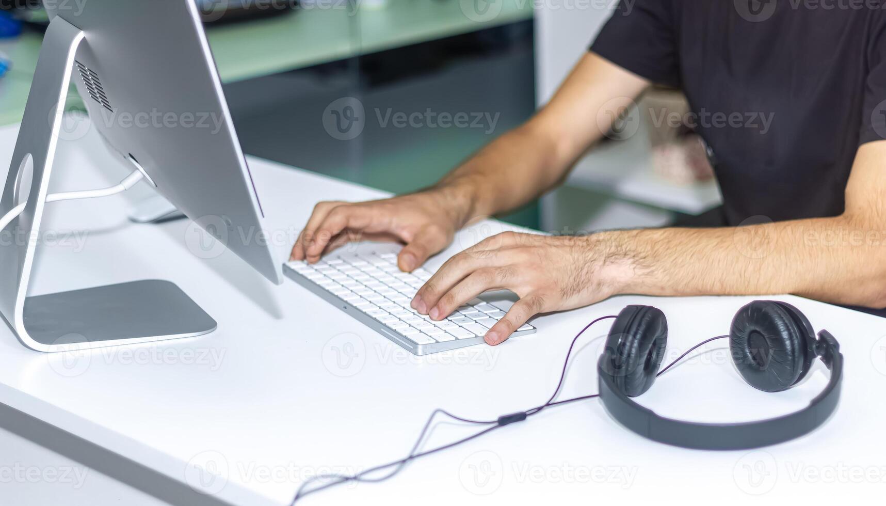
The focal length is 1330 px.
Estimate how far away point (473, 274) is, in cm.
110.2
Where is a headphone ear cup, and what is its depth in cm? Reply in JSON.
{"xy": [635, 348], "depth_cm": 94.8}
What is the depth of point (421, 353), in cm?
104.2
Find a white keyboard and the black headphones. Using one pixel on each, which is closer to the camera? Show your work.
White keyboard: at (391, 300), depth ≈ 113.1 cm
Black headphones: at (755, 357), depth ≈ 98.0 cm
Depths: 98.0 < 113.1
Closer to the camera: black headphones
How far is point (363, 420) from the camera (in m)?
0.96
